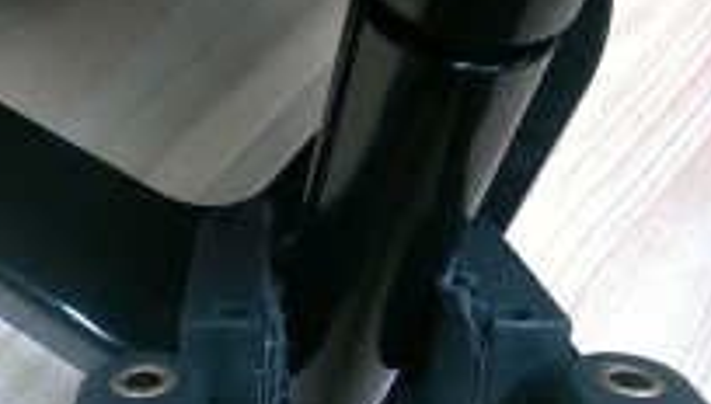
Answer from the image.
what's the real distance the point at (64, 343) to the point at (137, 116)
I get 64 mm.
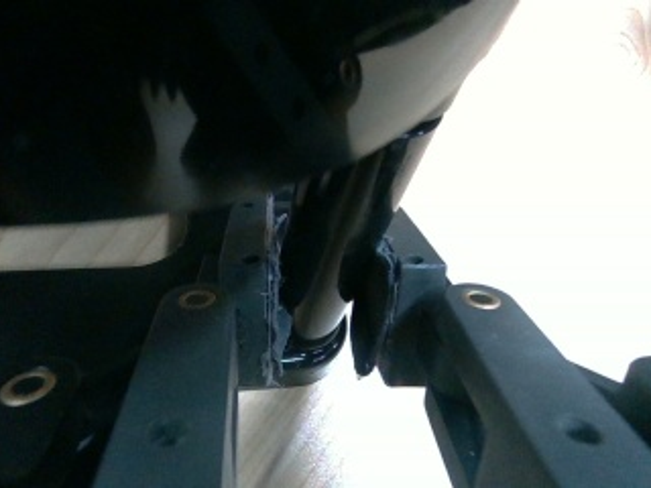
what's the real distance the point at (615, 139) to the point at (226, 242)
I get 187 mm.
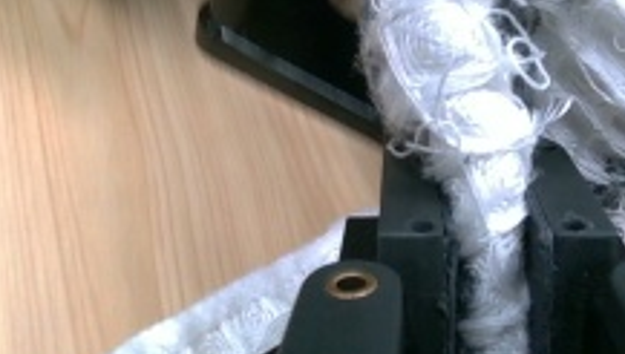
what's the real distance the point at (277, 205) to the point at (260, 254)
I get 17 mm.
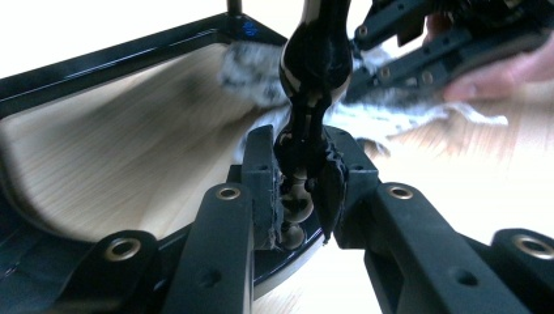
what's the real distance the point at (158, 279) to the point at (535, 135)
I get 274 mm.
